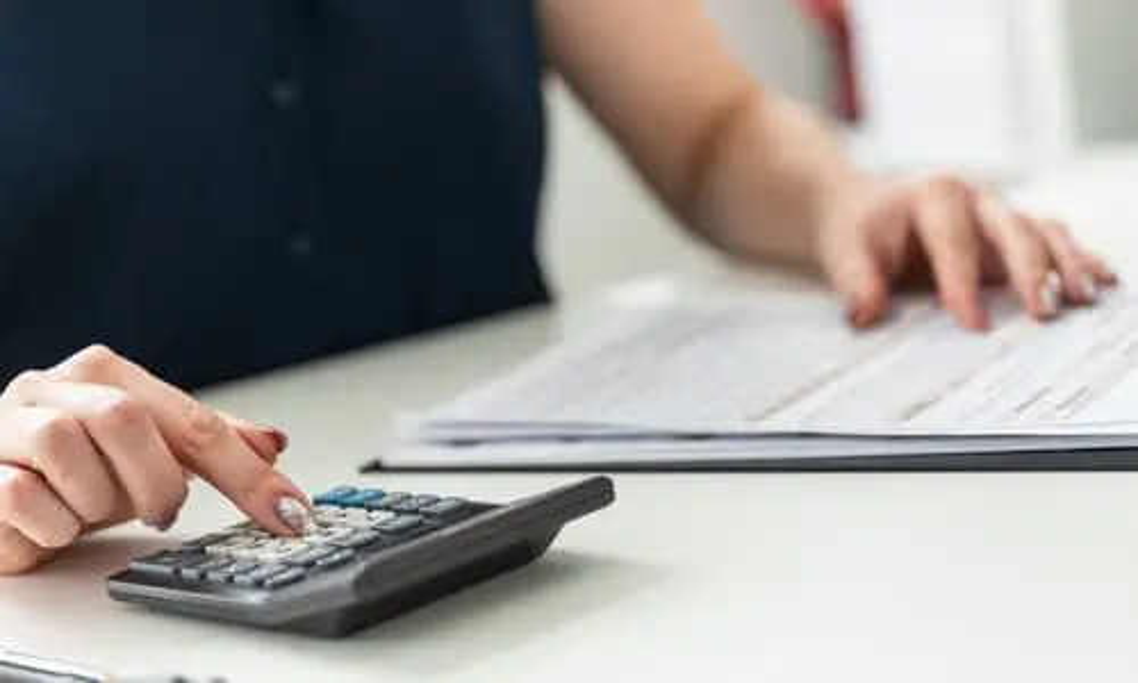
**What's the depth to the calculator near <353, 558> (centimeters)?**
102.2

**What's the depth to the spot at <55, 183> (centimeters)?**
153.2

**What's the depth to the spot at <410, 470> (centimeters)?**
126.5

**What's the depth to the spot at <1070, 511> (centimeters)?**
109.6

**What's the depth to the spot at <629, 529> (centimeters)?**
112.6

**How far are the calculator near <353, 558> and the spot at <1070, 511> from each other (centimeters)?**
26.7

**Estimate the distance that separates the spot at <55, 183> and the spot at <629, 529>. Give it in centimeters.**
51.9

